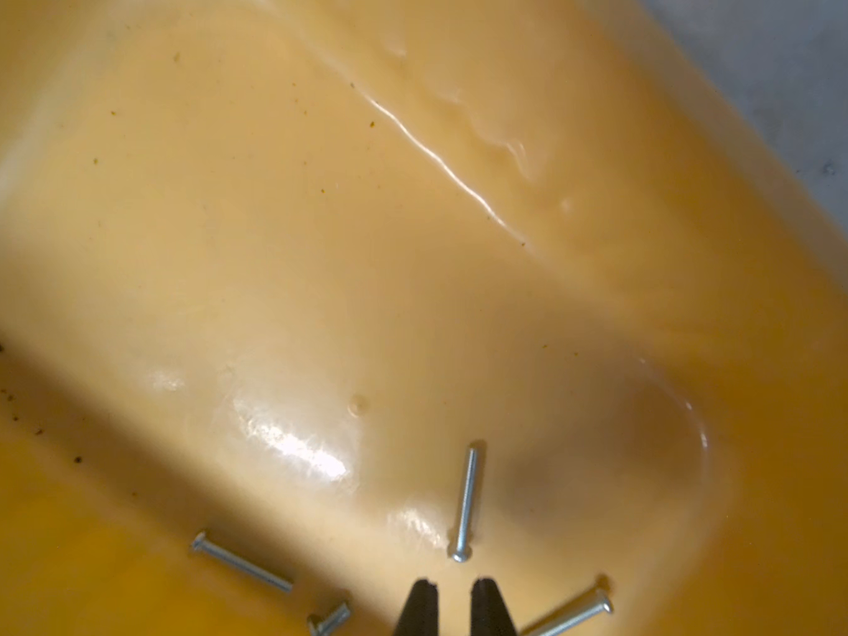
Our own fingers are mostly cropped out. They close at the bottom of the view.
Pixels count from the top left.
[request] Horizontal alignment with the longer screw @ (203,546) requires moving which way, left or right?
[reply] left
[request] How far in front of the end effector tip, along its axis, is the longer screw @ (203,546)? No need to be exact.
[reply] around 1 inch
